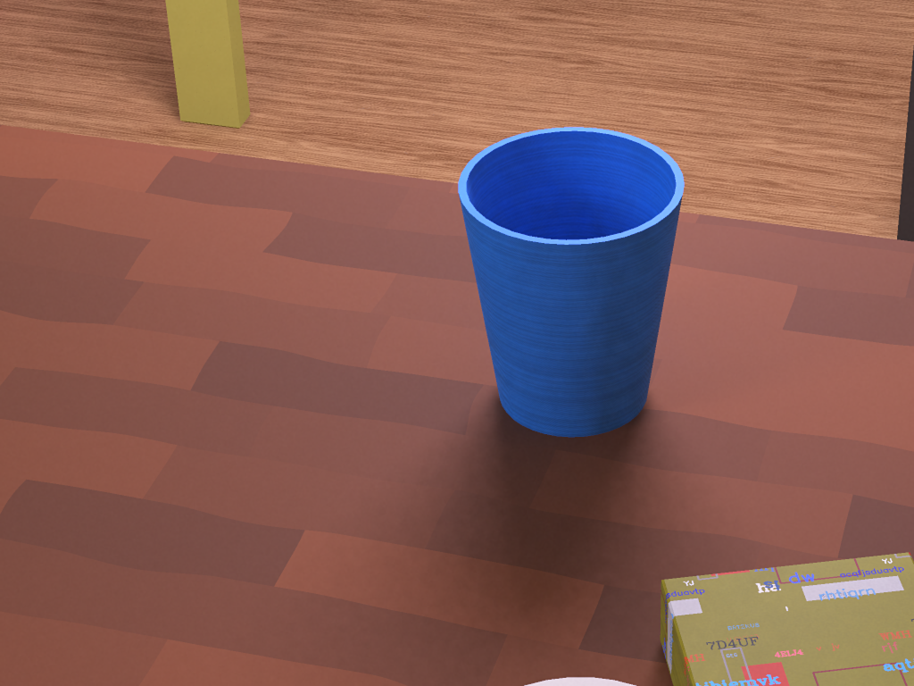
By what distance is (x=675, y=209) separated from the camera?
2.698 ft

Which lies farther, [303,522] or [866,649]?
[303,522]

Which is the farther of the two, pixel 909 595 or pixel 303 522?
pixel 303 522

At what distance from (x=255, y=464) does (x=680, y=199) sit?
0.627ft

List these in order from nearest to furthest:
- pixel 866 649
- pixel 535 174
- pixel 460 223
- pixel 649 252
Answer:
pixel 866 649
pixel 649 252
pixel 535 174
pixel 460 223

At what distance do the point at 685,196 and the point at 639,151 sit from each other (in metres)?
1.94

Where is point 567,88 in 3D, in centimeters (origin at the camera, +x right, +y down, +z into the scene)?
(14.8, -34.0, 301.7)

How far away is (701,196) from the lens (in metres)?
2.78

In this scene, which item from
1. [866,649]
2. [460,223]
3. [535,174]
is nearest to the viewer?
[866,649]

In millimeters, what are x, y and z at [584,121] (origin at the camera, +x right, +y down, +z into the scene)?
(166, -289, 2943)

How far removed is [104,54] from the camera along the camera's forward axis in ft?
10.34

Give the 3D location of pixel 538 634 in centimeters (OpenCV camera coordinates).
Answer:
(2.8, 10.1, 77.9)

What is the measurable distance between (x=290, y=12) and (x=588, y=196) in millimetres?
2408

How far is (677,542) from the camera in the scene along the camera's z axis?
2.677 ft

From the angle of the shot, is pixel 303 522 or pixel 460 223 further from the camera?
pixel 460 223

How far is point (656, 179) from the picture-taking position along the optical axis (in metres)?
0.86

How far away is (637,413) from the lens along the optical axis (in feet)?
2.88

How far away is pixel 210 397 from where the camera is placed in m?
0.90

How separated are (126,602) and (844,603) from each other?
0.828ft

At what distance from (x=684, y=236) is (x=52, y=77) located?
2.24 metres

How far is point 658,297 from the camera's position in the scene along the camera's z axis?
2.773 feet

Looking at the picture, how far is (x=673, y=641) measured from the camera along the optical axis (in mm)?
745

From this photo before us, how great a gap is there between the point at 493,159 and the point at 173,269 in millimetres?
184
